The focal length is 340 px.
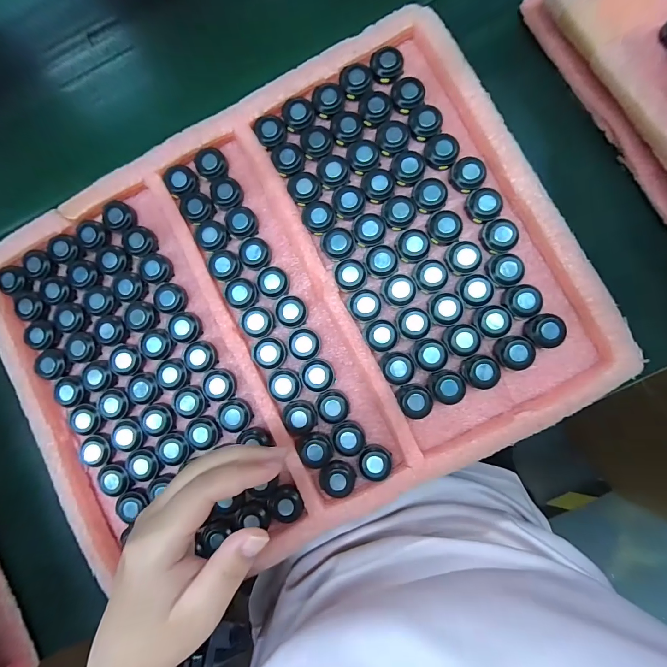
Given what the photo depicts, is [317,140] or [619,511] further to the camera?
[619,511]

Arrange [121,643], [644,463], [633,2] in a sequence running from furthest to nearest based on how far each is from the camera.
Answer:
[644,463] → [633,2] → [121,643]

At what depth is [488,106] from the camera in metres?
0.292

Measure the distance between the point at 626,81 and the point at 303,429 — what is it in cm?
39.0

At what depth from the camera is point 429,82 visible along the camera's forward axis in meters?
0.315

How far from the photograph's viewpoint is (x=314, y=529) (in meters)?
0.294

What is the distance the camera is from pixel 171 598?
0.571 ft

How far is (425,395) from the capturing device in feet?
0.968

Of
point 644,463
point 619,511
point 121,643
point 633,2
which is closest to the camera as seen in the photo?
point 121,643

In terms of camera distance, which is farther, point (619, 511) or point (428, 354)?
point (619, 511)

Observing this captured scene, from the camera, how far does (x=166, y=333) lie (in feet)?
1.017

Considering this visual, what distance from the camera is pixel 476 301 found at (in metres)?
0.295

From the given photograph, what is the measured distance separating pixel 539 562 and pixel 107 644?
268mm

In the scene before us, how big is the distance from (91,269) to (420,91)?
0.344 meters

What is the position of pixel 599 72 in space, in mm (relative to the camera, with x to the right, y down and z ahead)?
(220, -218, 283)

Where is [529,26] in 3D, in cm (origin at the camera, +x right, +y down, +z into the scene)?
(18.5, -29.1, 31.7)

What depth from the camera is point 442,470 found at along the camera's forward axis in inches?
11.45

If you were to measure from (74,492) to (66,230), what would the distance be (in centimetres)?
24.6

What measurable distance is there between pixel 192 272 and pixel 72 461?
0.210 metres

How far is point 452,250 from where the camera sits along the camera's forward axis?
0.298 metres

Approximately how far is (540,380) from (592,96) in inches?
10.06

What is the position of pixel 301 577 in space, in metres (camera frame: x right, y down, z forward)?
(-0.028, 0.209, 0.297)
